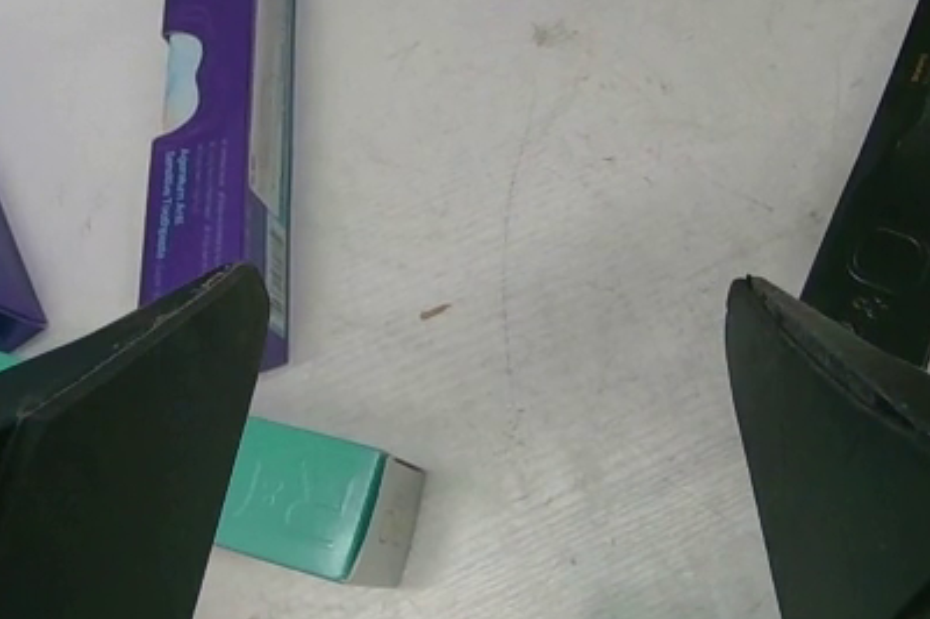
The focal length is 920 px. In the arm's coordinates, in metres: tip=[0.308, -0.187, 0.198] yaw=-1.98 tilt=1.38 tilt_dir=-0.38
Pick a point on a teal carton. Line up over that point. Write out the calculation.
Teal carton: at (324, 506)
Going straight down, the gripper lands at: (612, 491)
Error right in the picture ~ -0.083 m
Error up in the picture ~ -0.011 m
Picture right, in the arm's axes = (cos(yaw), sin(yaw)) = (cos(-1.98), sin(-1.98)) = (-0.398, -0.917)
Picture up, in the arm's axes = (-sin(yaw), cos(yaw)) = (0.917, -0.398)
Move = error right * picture right + error up * picture up = -0.083 * (-0.398, -0.917) + (-0.011) * (0.917, -0.398) = (0.023, 0.080) m
Goal = tip + move = (0.308, -0.187) + (0.023, 0.080) = (0.331, -0.107) m
Distance to move = sqrt(0.023**2 + 0.080**2) = 0.083 m
Lined up already (within 0.02 m)? 0.083 >= 0.02, so no
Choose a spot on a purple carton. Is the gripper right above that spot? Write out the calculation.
Purple carton: at (219, 154)
Going straight down, the gripper lands at: (612, 491)
Error right in the picture ~ -0.137 m
Error up in the picture ~ 0.115 m
Picture right, in the arm's axes = (cos(yaw), sin(yaw)) = (cos(-1.98), sin(-1.98)) = (-0.398, -0.917)
Picture up, in the arm's axes = (-sin(yaw), cos(yaw)) = (0.917, -0.398)
Move = error right * picture right + error up * picture up = -0.137 * (-0.398, -0.917) + 0.115 * (0.917, -0.398) = (0.160, 0.080) m
Goal = tip + move = (0.308, -0.187) + (0.160, 0.080) = (0.468, -0.107) m
Distance to move = sqrt(0.160**2 + 0.080**2) = 0.179 m
Lined up (within 0.02 m)? 0.179 >= 0.02, so no
